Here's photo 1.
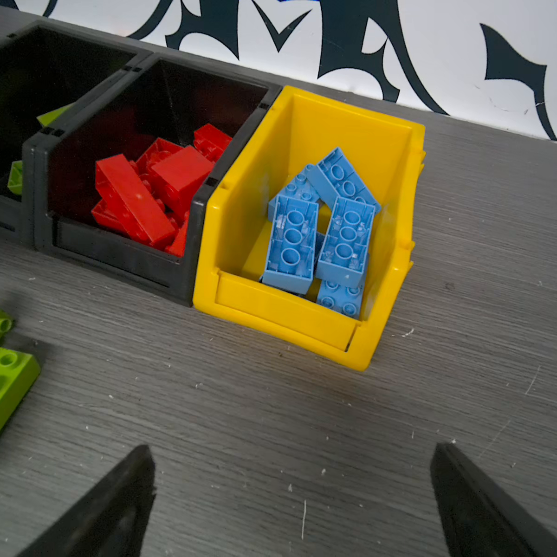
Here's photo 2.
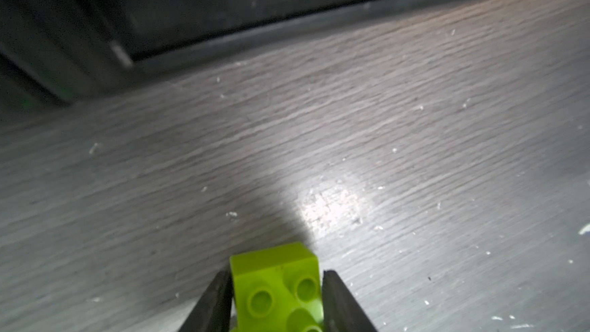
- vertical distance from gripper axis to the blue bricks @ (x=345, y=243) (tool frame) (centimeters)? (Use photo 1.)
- 0.8 cm up
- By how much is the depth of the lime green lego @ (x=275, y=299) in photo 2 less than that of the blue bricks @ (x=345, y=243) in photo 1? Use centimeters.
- 14.8 cm
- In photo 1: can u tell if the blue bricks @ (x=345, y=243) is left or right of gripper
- right
